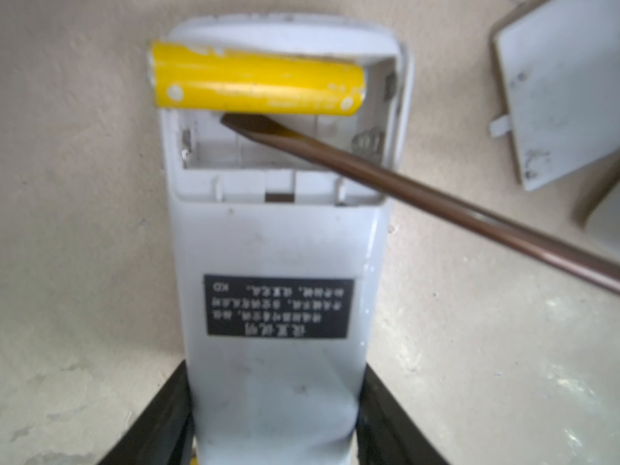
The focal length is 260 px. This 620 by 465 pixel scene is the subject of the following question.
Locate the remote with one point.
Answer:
(277, 242)

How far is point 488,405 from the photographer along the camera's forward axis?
146 millimetres

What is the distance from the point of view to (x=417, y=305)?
0.370 ft

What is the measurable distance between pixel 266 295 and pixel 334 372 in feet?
0.099

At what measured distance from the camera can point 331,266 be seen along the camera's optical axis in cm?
6.4

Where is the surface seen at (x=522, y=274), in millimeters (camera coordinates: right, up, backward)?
(82, -15, -117)

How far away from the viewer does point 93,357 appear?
0.092 m

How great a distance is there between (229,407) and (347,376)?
35mm

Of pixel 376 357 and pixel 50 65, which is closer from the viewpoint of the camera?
pixel 50 65

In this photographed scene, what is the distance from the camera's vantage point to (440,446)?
0.503 feet

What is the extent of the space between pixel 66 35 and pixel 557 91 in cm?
13.4

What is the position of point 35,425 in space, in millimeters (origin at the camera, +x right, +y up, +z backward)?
(-119, -79, -99)

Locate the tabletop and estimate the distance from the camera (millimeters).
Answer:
(35, 200), 68 millimeters

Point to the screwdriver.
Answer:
(437, 205)

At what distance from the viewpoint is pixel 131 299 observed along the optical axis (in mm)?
86

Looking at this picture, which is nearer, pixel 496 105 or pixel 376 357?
pixel 496 105

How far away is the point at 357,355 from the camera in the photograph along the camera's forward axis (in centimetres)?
7.5

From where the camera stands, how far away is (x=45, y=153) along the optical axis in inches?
2.53

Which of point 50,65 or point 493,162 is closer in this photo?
point 50,65
